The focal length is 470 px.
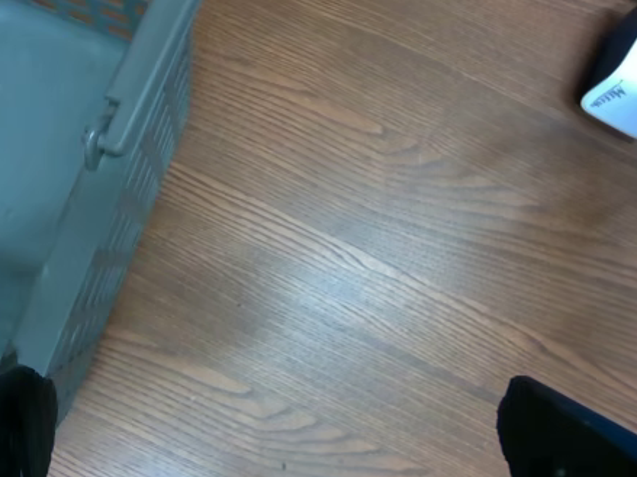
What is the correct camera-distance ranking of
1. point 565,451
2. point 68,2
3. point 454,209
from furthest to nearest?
point 454,209 → point 68,2 → point 565,451

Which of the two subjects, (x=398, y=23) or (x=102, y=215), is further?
(x=398, y=23)

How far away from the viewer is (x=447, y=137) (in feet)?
1.600

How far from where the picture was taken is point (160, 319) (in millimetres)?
427

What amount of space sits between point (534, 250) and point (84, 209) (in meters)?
0.433

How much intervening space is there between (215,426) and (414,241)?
25.8 centimetres

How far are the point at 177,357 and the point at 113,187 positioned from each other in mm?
264

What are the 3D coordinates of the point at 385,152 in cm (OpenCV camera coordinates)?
(6.5, -8.5, 47.6)

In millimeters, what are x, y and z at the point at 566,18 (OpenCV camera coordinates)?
(263, -235, 521)

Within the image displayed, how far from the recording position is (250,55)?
18.16 inches

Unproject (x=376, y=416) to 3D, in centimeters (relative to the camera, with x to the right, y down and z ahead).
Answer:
(5.3, 16.8, 45.3)

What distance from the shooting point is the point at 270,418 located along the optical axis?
1.433 ft

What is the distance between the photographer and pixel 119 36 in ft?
1.359

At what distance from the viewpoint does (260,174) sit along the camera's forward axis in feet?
1.487

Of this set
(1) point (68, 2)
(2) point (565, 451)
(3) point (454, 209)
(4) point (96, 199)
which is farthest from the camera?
(3) point (454, 209)

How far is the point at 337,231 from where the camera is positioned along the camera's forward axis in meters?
0.461

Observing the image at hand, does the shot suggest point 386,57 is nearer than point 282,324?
No

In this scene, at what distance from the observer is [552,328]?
19.25 inches

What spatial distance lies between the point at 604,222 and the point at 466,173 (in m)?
0.153

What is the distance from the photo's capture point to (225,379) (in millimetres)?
433

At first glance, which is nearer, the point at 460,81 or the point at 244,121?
the point at 244,121

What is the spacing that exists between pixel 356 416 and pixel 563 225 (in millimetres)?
284

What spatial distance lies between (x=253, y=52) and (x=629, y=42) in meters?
0.356
